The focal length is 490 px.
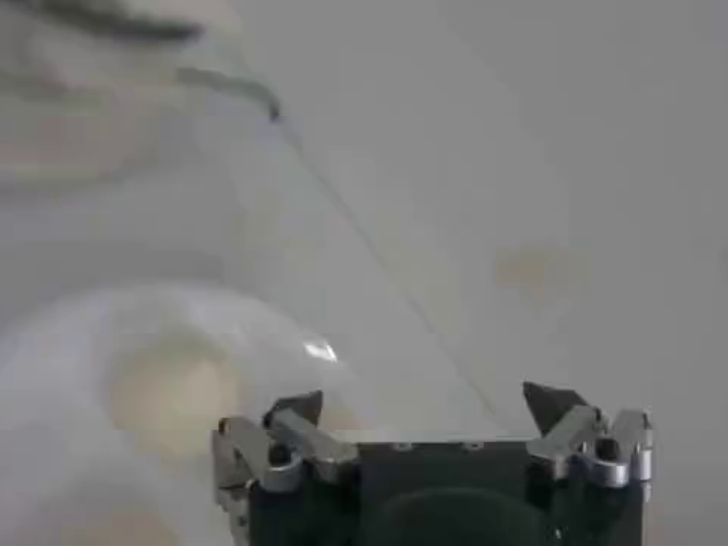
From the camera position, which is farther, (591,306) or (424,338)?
(424,338)

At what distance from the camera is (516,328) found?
0.539 metres

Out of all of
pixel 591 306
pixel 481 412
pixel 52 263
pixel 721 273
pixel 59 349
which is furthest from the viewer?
pixel 481 412

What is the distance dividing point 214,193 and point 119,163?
8.8 cm

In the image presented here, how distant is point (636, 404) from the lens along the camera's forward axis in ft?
1.582

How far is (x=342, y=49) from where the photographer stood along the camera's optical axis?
1.972 feet

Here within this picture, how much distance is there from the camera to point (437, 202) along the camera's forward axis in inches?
22.22

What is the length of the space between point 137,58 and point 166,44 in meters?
0.027

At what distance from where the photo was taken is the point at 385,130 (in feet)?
1.919

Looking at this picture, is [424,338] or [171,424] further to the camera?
[424,338]

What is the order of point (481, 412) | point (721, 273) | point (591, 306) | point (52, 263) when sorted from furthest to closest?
point (481, 412), point (591, 306), point (721, 273), point (52, 263)

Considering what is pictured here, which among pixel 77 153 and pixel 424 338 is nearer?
pixel 77 153

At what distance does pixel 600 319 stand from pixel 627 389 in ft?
0.259

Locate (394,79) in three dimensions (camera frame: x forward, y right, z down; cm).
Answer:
(56.9, 3.6, -22.3)

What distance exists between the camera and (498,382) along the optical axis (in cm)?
56.2

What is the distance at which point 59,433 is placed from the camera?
0.283 meters

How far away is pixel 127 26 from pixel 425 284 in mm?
395

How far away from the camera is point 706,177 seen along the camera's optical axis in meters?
0.415

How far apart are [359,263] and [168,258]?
231mm

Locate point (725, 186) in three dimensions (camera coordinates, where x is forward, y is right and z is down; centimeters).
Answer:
(40.7, 32.0, -7.7)

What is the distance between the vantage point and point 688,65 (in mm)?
407

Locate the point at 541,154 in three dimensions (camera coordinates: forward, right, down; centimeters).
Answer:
(49.0, 18.2, -12.1)

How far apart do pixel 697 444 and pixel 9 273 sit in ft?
1.960
